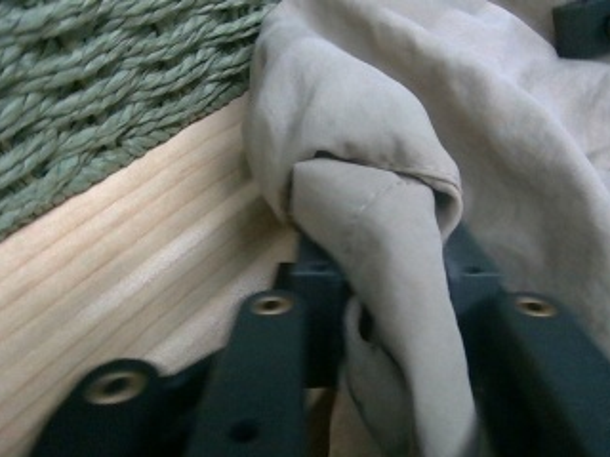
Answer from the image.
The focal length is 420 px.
Query: For this image, determine the depth of the point at column 302, row 107.
Result: around 8.8 centimeters
Query: what depth is the point at column 458, row 75 at
Result: around 9.3 centimeters
Query: depth of the point at column 35, row 139
Result: around 9.4 centimeters
